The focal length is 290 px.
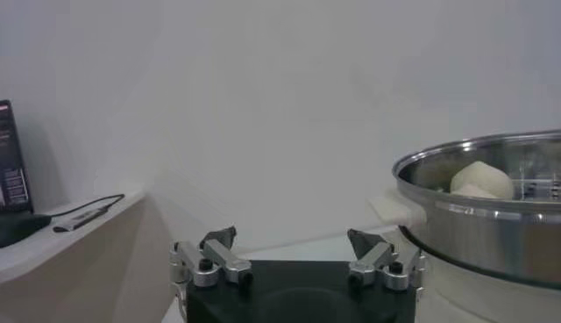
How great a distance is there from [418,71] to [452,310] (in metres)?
0.500

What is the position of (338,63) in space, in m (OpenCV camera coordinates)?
(0.126, -0.219, 0.636)

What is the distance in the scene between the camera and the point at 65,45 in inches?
25.37

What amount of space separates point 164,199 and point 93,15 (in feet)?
1.447

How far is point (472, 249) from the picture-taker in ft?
0.868

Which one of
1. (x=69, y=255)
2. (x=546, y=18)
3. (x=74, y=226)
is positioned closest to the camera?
(x=74, y=226)

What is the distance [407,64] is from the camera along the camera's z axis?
0.633m

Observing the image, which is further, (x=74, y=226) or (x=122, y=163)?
(x=122, y=163)

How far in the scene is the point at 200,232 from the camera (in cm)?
71.4

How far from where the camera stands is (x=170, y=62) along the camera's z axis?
0.644m

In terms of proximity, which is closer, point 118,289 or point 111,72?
point 111,72

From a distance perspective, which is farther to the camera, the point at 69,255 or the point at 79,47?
the point at 69,255

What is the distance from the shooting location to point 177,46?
637 millimetres

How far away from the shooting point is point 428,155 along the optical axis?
0.445 meters

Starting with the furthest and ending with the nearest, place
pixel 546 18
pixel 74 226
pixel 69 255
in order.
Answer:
1. pixel 69 255
2. pixel 546 18
3. pixel 74 226

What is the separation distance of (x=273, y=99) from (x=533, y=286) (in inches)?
20.96

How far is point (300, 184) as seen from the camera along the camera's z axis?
68.5cm

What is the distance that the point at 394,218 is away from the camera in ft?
1.033

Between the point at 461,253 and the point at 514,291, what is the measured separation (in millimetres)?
47

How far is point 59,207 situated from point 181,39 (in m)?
0.488

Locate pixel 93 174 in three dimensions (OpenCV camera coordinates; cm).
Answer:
(-45.8, 2.8, 69.4)

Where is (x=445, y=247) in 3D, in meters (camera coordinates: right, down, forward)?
(0.167, 0.086, 0.291)

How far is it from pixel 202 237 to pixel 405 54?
638 millimetres
